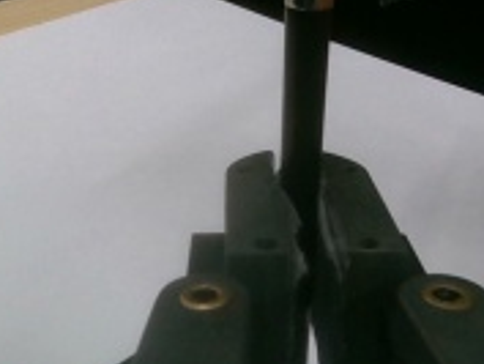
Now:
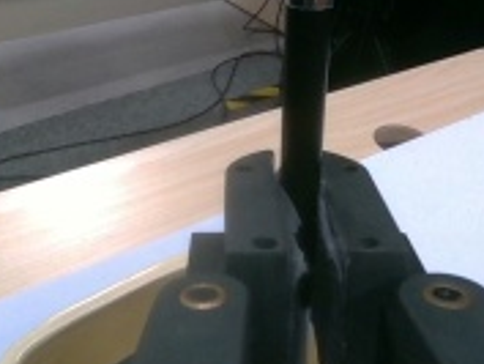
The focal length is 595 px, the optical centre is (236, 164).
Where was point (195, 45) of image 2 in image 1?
out of view
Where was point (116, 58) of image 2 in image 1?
out of view
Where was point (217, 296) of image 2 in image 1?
on the gripper
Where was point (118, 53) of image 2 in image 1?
out of view
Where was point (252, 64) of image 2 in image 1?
out of view
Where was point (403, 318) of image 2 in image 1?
on the gripper
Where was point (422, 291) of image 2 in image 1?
on the gripper
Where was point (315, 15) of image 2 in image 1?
on the gripper
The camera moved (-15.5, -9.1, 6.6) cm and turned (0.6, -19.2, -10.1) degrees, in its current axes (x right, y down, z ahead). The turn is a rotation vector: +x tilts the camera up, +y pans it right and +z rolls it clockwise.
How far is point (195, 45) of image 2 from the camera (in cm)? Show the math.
Same point in image 1: out of view, so can't triangulate
Depth by eye: about 189.7 cm
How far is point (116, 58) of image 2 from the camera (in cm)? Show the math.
Same point in image 1: out of view, so can't triangulate
Depth by eye: about 174.1 cm
